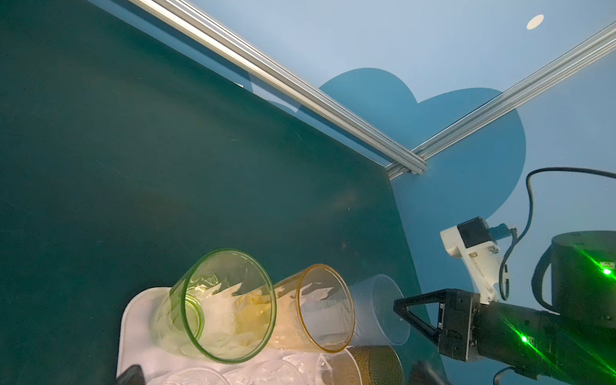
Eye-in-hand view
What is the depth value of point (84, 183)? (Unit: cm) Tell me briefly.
Roughly 26.8 centimeters from the viewpoint.
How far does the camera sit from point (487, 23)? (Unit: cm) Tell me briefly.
About 57.9 centimeters.
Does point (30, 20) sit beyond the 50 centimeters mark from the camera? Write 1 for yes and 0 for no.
0
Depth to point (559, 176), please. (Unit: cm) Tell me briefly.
Maybe 64.1 centimeters.
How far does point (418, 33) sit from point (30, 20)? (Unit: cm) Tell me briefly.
My estimate is 61.2 centimeters.
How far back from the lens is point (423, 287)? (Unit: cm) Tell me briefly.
75.9 centimeters, roughly.
